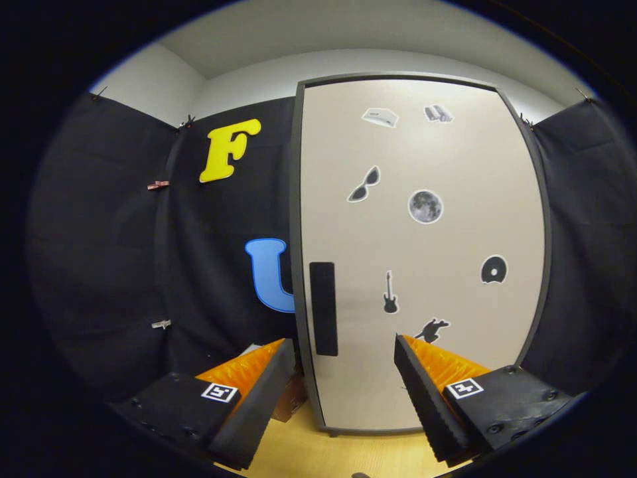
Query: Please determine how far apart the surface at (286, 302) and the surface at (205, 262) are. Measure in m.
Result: 0.451 m
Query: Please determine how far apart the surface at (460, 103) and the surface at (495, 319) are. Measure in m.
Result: 0.379 m
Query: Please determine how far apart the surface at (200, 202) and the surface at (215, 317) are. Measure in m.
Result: 0.641 m
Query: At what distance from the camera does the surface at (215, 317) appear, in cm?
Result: 92.6 cm
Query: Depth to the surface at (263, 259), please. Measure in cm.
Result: 86.5 cm
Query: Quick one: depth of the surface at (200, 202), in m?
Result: 0.945 m
